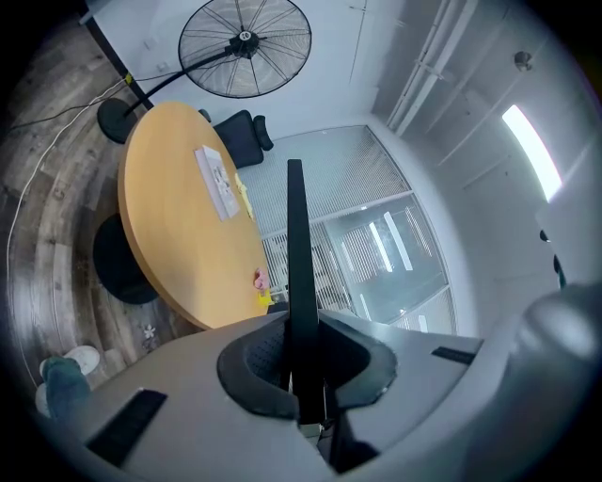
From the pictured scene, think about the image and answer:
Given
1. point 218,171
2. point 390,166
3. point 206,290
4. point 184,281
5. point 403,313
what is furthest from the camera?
point 390,166

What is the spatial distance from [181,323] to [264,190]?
1.300 m

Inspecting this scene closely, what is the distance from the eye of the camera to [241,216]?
74.5cm

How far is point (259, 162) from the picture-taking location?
1.293m

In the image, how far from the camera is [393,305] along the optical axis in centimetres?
108.6

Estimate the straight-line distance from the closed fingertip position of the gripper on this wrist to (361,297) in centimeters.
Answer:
120.3

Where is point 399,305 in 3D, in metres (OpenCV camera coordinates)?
(0.895, 0.602, 1.083)

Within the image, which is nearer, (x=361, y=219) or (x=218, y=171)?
(x=218, y=171)

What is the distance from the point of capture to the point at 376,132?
4.868ft

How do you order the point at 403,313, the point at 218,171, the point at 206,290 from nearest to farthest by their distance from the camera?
the point at 206,290 → the point at 218,171 → the point at 403,313

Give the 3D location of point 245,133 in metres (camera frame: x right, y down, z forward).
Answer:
(-0.516, -0.975, 1.066)

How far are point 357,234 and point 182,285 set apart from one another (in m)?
1.251

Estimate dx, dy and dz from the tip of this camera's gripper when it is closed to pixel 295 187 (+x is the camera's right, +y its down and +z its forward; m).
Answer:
(-0.013, -0.098, 0.007)

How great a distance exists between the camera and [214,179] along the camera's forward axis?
1.390ft

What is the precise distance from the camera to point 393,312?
3.517ft

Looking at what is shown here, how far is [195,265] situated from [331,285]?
104.1cm

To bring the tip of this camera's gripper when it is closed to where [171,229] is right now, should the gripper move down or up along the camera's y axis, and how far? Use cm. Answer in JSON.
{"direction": "up", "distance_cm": 7.5}

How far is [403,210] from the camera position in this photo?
1275 millimetres

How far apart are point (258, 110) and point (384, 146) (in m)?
1.507

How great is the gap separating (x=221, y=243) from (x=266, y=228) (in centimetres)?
77.1

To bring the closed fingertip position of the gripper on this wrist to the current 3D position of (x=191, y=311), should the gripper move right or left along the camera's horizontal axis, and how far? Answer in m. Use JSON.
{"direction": "left", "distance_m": 0.219}

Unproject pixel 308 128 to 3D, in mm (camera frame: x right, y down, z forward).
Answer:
(78, -1350, 1460)

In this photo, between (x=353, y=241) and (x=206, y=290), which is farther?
(x=353, y=241)

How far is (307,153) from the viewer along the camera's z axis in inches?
54.48

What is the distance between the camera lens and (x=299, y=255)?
0.094 meters

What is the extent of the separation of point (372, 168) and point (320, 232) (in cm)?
95.1

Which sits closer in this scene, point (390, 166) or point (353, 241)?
point (353, 241)
